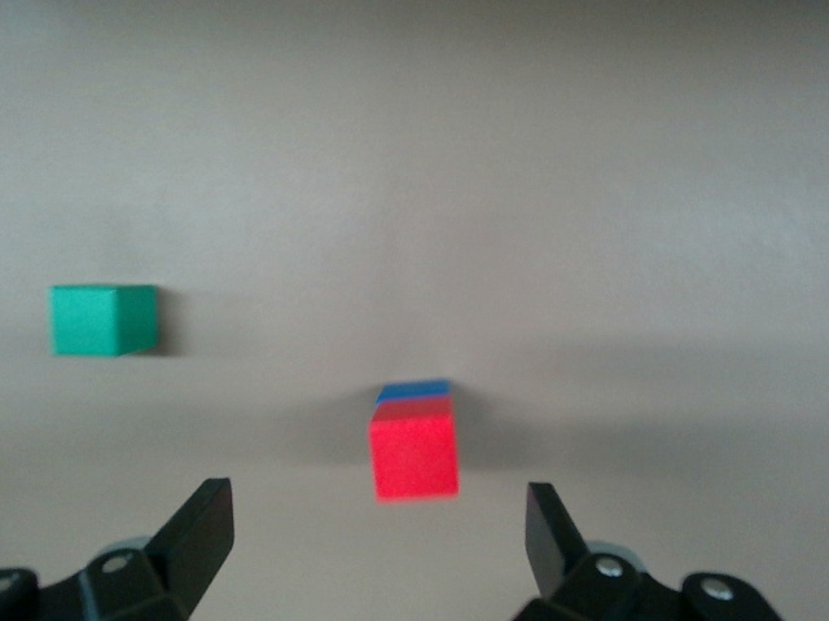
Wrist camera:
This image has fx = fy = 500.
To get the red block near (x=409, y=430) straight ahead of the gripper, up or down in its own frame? It's down in the gripper's frame.
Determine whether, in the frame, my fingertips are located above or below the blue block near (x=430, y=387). The fingertips appear below the blue block near (x=430, y=387) in the frame.
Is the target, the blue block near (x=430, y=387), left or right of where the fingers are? I'd say right.
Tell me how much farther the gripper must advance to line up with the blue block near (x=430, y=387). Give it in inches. Looks like 7.8 inches.
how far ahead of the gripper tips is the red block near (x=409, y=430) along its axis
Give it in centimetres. I'd say 12.6 centimetres.
